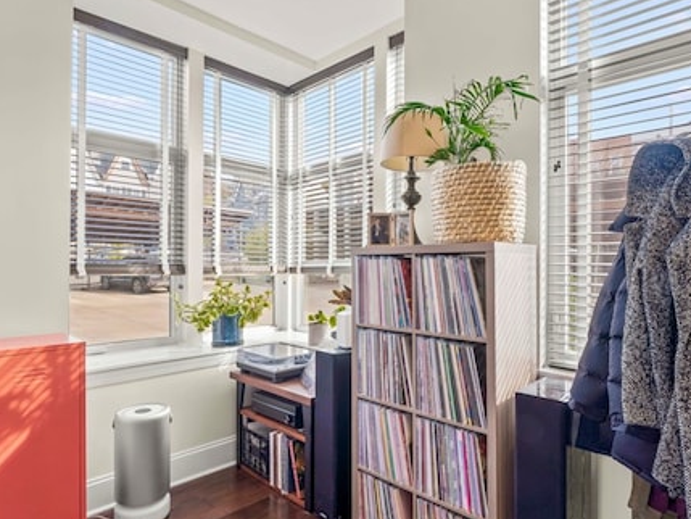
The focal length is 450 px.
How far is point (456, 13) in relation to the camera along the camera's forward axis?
2.16 meters

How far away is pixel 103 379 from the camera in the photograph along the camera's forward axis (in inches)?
89.6

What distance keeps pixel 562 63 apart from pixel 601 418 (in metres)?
1.44

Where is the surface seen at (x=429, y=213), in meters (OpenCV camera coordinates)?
(0.43, -0.23, 2.28)

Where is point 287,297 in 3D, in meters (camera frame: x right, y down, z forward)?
(-0.45, 0.30, 3.49)

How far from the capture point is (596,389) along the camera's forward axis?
107 cm

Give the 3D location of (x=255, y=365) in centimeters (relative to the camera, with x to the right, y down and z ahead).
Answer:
(-51, 61, 255)

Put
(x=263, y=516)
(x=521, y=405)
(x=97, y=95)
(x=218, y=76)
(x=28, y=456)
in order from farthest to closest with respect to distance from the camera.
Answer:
(x=218, y=76), (x=97, y=95), (x=263, y=516), (x=28, y=456), (x=521, y=405)

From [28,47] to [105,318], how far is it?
140 cm

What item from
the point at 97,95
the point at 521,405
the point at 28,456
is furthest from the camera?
the point at 97,95

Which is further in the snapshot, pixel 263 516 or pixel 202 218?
pixel 202 218

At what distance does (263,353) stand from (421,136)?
61.9 inches

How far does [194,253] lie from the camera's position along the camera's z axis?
293 cm

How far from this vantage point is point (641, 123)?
1.63 meters

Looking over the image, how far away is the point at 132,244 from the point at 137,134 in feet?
2.16

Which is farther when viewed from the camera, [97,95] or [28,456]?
[97,95]

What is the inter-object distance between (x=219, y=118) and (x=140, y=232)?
3.24 ft

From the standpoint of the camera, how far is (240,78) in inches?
129

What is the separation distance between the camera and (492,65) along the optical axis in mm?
2017

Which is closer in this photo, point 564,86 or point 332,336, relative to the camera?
point 564,86

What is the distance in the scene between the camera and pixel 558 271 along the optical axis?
1.83 m

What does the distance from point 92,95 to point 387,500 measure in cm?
261

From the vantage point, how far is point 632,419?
926mm
